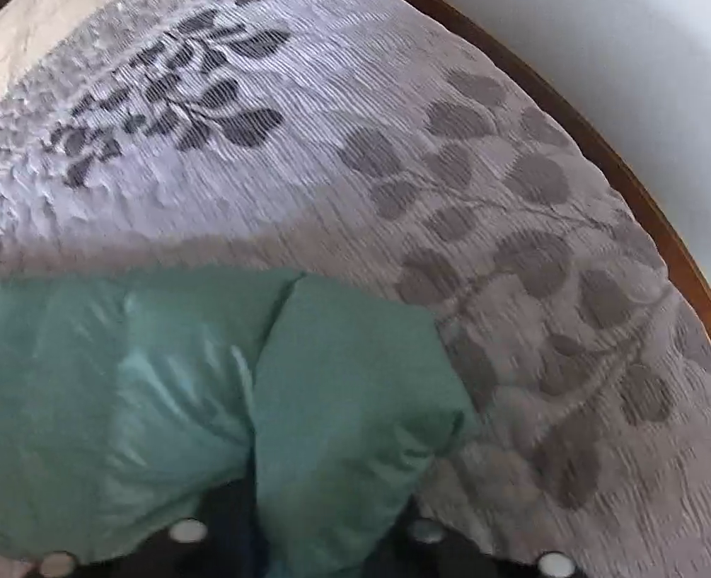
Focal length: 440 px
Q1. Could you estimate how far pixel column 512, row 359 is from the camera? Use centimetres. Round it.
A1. around 12cm

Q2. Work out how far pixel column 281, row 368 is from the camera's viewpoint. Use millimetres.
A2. around 105mm

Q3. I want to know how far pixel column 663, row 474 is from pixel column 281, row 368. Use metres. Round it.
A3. around 0.12m

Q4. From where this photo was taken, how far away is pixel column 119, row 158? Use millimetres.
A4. around 193mm

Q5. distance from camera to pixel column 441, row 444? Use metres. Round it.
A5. around 0.09m

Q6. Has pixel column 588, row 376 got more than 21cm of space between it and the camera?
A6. no

